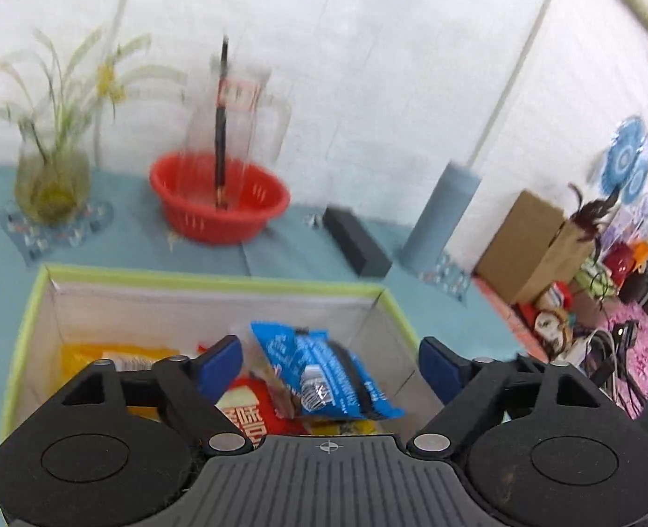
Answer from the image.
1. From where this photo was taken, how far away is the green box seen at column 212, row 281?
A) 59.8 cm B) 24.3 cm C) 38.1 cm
B)
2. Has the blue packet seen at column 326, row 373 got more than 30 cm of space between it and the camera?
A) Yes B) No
B)
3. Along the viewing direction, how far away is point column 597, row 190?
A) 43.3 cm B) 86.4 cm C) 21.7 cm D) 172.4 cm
B)
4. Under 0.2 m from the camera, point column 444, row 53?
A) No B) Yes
A)
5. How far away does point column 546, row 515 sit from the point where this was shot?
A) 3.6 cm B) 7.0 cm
A)
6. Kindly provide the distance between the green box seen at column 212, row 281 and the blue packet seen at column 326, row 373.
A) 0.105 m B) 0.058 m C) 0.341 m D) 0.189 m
A)
